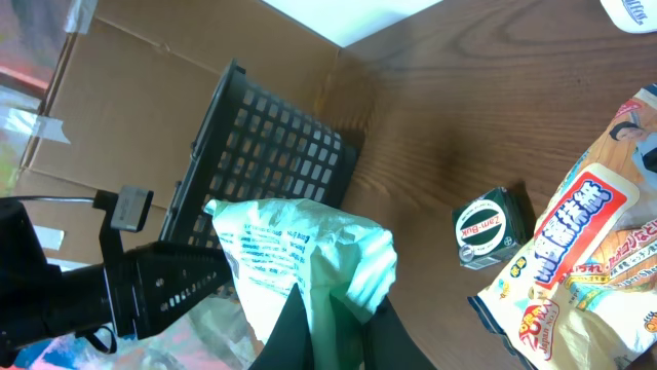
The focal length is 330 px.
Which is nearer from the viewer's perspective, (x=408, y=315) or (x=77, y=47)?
(x=408, y=315)

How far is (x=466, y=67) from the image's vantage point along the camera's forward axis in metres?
0.456

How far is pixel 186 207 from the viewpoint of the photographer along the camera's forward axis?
0.505m

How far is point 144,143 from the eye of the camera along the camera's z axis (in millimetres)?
840

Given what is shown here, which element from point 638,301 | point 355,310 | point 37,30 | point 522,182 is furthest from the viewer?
point 37,30

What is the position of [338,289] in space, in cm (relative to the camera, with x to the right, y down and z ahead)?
(0.3, 2.5, 7.8)

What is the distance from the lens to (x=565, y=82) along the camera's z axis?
320 millimetres

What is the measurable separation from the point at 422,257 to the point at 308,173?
0.262m

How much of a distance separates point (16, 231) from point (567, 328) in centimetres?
41.9

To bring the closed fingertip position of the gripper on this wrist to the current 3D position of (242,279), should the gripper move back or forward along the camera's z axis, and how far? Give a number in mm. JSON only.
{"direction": "forward", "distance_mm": 30}

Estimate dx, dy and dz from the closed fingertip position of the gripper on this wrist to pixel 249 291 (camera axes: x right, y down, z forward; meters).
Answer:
(-0.028, 0.005, 0.028)

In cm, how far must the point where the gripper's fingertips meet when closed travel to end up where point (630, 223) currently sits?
19.6

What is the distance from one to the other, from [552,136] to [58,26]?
0.984 meters

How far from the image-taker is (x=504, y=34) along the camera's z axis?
1.356ft

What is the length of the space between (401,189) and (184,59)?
669 millimetres

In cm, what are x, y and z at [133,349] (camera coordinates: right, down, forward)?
(-53.9, 46.7, 92.7)

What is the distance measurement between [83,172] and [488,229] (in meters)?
0.900

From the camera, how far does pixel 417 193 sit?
0.455 metres

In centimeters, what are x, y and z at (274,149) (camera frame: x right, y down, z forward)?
(-8.5, -5.7, 56.0)

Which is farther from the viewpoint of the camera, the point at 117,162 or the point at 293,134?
the point at 117,162

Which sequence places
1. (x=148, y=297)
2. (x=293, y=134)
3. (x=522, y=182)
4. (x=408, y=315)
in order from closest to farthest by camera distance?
(x=148, y=297), (x=522, y=182), (x=408, y=315), (x=293, y=134)

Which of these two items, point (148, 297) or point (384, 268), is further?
point (148, 297)

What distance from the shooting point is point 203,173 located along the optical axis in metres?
0.509

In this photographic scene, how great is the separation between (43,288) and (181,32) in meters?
0.724

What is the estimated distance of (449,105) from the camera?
0.460 metres

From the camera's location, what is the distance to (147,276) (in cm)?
27.9

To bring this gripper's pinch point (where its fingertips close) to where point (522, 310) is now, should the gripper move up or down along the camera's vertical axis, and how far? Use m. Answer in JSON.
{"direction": "down", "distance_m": 0.064}
